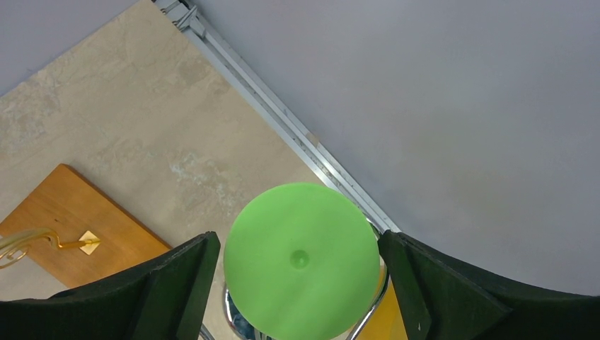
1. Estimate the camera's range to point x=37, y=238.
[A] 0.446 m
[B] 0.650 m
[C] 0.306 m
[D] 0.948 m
[C] 0.306 m
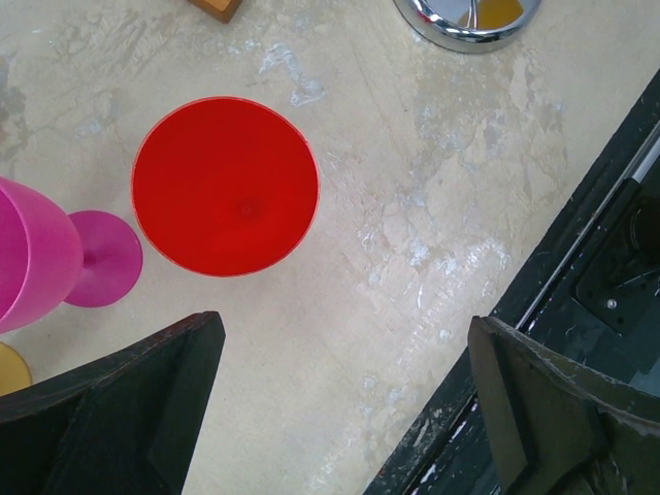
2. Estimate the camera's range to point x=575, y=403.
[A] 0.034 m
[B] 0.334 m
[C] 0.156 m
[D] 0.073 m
[D] 0.073 m
